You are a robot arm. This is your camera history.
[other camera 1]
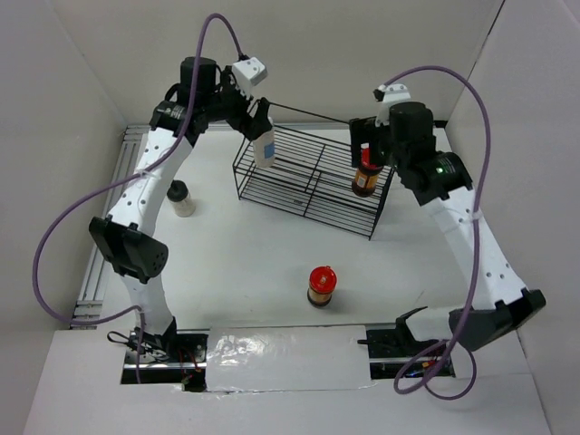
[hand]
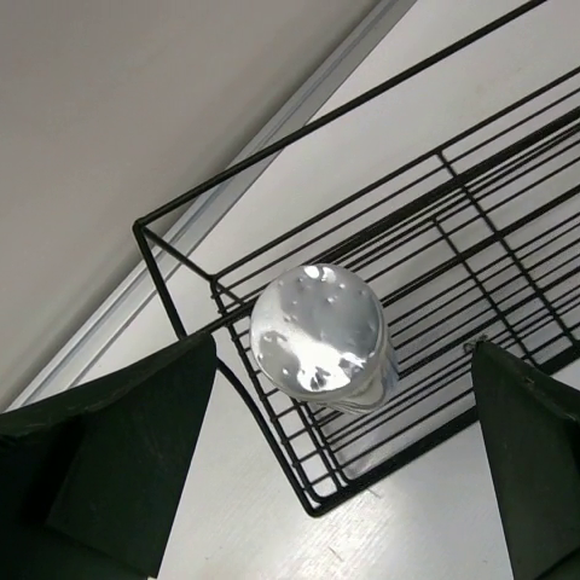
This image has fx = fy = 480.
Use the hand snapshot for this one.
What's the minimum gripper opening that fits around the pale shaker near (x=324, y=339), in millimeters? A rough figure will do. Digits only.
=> 60
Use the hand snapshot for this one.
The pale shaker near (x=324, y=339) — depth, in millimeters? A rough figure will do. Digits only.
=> 201
